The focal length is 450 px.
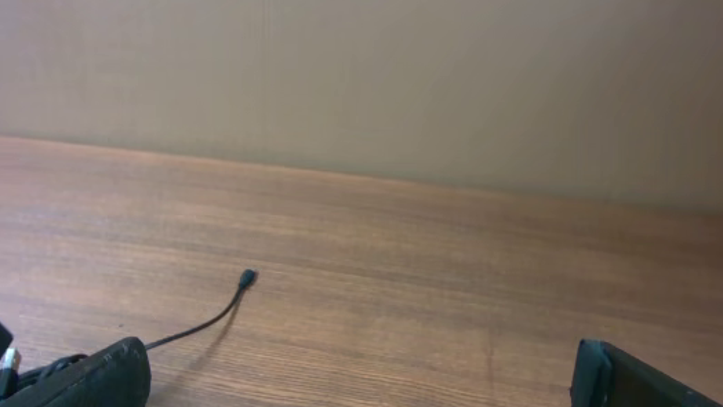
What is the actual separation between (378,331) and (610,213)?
1.296 feet

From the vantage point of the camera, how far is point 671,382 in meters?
0.073

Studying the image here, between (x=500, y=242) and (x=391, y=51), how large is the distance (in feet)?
0.901

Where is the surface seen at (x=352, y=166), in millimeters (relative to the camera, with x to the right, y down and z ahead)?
(-13, -54, 650)

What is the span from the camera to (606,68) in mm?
545

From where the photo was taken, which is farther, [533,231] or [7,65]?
[7,65]

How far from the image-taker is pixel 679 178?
1.952 feet

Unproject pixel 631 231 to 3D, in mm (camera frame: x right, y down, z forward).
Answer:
(332, 34, 543)

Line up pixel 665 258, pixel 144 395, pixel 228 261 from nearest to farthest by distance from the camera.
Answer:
1. pixel 144 395
2. pixel 228 261
3. pixel 665 258

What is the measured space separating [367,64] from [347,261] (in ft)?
0.902

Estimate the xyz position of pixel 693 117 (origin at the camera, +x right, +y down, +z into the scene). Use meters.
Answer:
(0.423, -0.109, 0.558)

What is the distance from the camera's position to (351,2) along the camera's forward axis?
0.550 m

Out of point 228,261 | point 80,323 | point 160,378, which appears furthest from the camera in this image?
point 228,261

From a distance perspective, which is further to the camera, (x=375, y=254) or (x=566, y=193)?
(x=566, y=193)

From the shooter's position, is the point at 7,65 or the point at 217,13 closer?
the point at 217,13

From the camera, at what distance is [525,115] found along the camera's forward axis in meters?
0.585

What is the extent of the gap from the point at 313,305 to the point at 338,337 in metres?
0.043

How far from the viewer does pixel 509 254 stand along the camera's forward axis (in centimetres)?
47.7

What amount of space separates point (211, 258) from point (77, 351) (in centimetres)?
13.7

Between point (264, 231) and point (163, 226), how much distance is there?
0.107 metres

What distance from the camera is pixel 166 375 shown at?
1.018 feet

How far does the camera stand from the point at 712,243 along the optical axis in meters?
0.528

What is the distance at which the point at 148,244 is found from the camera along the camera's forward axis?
0.451m
